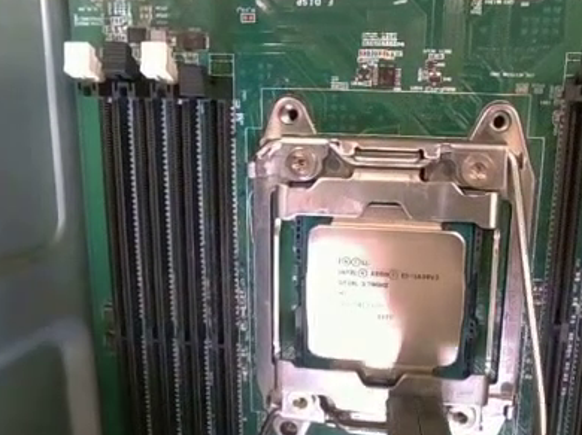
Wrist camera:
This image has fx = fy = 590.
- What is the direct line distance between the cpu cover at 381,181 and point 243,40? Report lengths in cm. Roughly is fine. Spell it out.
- Five centimetres.
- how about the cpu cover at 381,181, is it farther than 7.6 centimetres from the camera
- Yes.
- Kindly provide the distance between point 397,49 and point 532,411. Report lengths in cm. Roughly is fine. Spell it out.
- Eleven centimetres.
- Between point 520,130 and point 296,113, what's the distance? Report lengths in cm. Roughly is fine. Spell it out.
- Six centimetres.
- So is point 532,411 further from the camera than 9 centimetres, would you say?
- Yes.
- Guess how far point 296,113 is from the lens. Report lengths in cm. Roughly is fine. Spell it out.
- Sixteen centimetres.
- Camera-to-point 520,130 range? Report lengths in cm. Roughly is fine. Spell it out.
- Fourteen centimetres.
